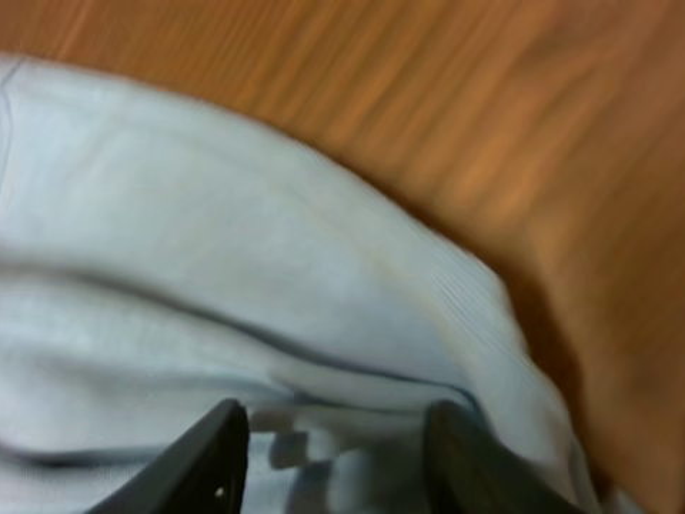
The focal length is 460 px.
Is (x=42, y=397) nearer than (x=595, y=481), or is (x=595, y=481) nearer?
(x=595, y=481)

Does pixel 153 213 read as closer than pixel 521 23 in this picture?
No

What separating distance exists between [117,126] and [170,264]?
0.136 ft

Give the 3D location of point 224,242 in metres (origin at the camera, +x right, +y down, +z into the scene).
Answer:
(-0.030, -0.004, 0.116)

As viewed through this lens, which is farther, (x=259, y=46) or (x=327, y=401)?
(x=259, y=46)

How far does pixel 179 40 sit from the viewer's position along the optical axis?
0.461 ft

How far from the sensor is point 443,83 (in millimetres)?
107

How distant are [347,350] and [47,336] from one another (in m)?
0.09

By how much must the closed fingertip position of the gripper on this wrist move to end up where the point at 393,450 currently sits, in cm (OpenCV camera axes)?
(1.3, 0.8, 0.7)

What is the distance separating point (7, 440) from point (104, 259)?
66 mm

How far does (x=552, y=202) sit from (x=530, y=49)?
0.113 feet

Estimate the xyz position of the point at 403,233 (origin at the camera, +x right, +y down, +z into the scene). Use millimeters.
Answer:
(13, -5, 102)

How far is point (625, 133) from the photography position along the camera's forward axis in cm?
9.2

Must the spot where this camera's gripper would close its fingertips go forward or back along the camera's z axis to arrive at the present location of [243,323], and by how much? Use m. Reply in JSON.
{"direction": "forward", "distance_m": 0.019}

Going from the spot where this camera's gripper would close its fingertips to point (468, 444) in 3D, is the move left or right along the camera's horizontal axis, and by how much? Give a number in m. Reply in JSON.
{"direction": "right", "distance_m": 0.021}

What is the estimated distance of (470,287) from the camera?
0.10 metres

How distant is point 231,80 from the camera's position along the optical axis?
5.16 inches

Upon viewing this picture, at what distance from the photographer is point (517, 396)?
9.2 cm

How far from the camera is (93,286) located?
12.9 centimetres

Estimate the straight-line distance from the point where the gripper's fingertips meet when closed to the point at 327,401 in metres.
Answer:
0.01

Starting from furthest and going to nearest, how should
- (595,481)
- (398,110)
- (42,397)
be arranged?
(42,397) → (398,110) → (595,481)

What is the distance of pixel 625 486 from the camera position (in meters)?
0.09

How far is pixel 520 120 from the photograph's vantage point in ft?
0.33

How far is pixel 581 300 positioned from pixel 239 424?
0.233ft

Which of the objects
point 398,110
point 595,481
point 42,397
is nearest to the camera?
point 595,481

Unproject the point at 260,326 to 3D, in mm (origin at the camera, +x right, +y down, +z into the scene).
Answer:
(-20, 17, 112)

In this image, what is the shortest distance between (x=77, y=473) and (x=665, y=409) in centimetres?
14.7
